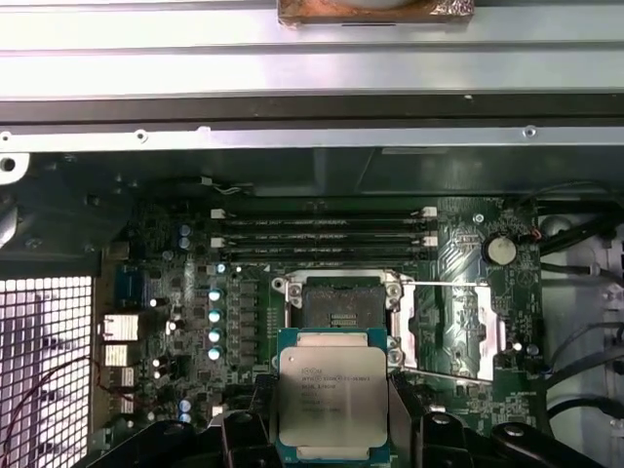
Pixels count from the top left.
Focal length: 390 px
depth check: the surface at column 395, row 54 beyond the surface at column 581, row 417? -> no
If I'm looking through this camera, how far away is the surface at column 305, row 58, in centimetres? Round it. -> 14cm
Would you say the surface at column 415, row 150 sits under 36cm away from the camera? -> yes
At what distance from the camera does the surface at column 377, row 416 appear, in centimetres? Round it. -> 15cm
Farther one, the surface at column 334, row 405 or the surface at column 199, row 351? -> the surface at column 199, row 351
